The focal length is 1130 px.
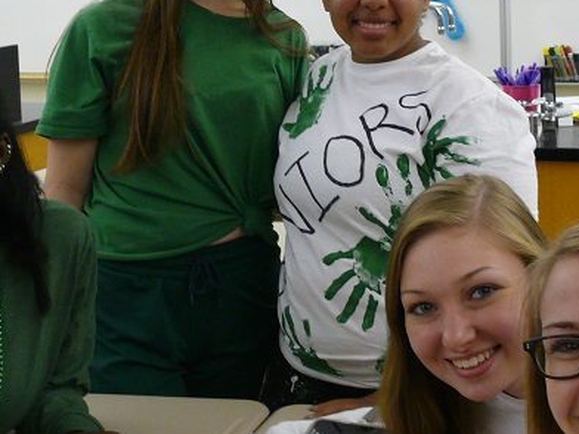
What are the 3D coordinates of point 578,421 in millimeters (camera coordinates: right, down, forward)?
(254, 180, 1021)

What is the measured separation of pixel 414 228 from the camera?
1.36 metres

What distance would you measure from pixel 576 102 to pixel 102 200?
186 cm

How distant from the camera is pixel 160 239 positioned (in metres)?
1.90

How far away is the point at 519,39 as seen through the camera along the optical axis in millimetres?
4045

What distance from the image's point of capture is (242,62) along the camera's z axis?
1.89m

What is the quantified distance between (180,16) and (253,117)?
0.21 m

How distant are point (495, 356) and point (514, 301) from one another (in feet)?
0.22

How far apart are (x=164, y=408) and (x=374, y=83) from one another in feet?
2.00

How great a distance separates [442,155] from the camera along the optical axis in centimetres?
168

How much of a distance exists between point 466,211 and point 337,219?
0.39m

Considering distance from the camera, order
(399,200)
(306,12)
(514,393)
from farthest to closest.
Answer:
(306,12)
(399,200)
(514,393)

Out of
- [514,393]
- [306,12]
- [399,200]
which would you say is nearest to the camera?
[514,393]

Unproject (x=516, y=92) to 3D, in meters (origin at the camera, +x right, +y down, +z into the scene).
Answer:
(0.63, -0.35, 3.17)

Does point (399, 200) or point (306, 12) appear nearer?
point (399, 200)

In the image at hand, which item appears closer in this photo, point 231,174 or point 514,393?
point 514,393

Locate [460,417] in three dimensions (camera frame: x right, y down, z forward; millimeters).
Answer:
(204, 241, 1384)

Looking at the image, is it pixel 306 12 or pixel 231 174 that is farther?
pixel 306 12

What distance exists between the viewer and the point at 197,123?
73.3 inches

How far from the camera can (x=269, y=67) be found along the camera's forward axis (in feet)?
6.25

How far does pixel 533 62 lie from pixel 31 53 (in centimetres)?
209

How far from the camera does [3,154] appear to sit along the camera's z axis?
154 centimetres

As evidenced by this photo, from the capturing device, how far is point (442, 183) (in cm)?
142
